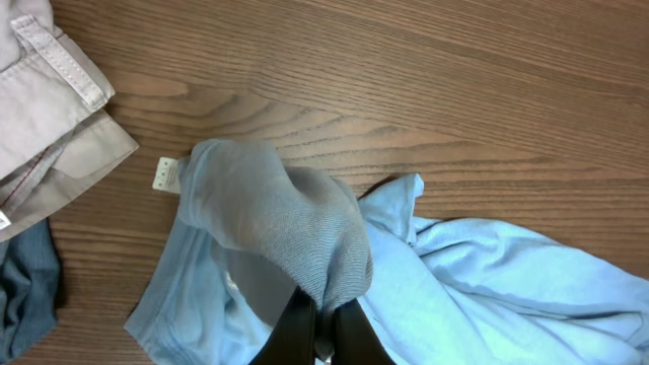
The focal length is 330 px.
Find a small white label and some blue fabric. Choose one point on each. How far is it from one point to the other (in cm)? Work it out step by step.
Small white label: at (165, 181), depth ~ 26.4 cm
Blue fabric: at (485, 295), depth ~ 33.3 cm
Difference across the image ~ 31.3 cm
Depth difference = 33.3 - 26.4 = 6.9 cm
Straight-line distance = sqrt(difference across the image**2 + depth difference**2) = sqrt(31.3**2 + 6.9**2) = 32.1 cm
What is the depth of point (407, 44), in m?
0.310
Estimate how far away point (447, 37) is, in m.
0.320
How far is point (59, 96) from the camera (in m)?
0.180
